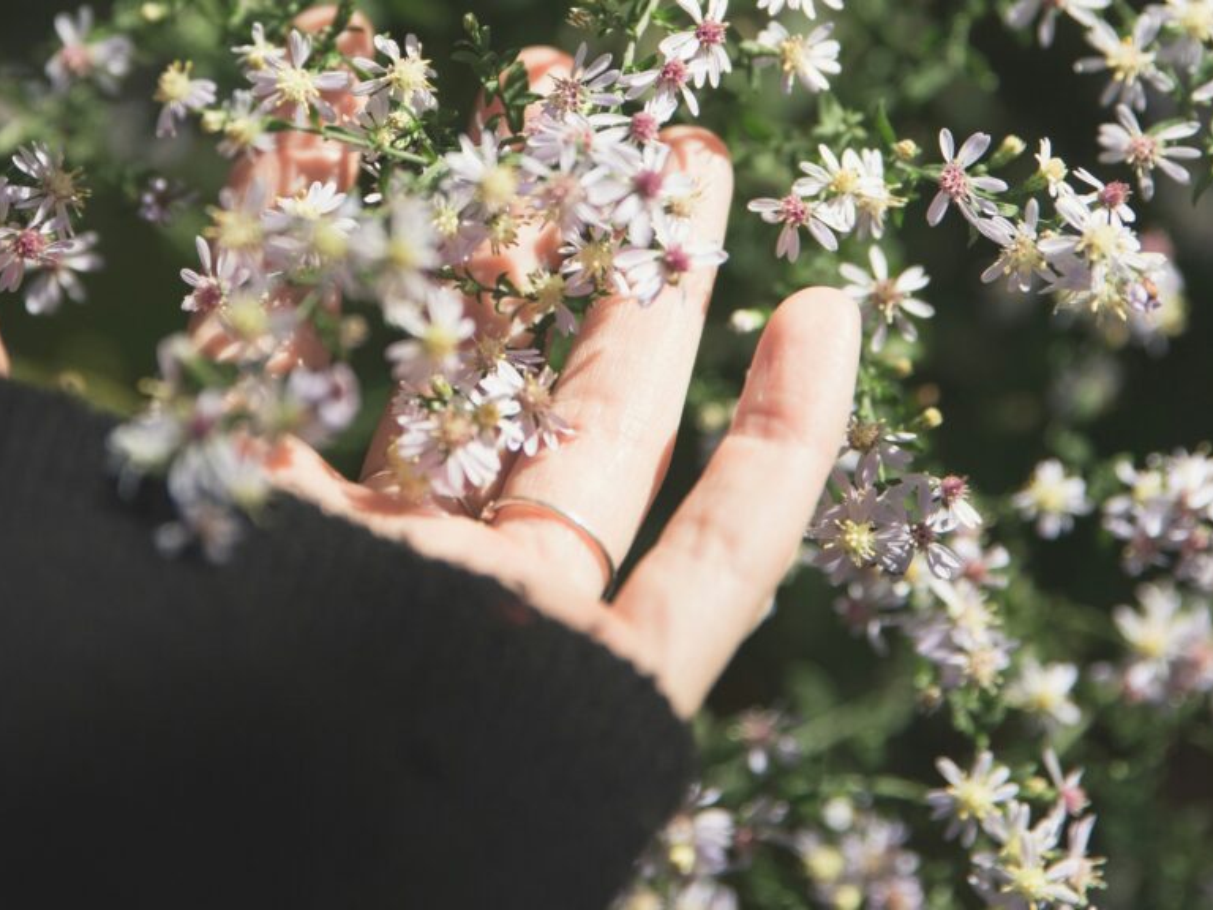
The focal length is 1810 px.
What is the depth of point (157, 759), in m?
0.231
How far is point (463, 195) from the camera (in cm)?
25.8
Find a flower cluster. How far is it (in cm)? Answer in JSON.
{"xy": [22, 223], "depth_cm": 28.4}
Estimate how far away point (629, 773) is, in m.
0.243
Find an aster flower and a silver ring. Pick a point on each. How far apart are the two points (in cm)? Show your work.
Aster flower: at (667, 259), depth ≈ 26.2 cm
Silver ring: at (564, 520), depth ≈ 27.4 cm
Gap in the image plane ≈ 4.1 cm
Depth gap = 27.4 - 26.2 = 1.2 cm
Straight-line distance = √(gap in the image plane² + depth gap²) = √(4.1² + 1.2²) = 4.3 cm
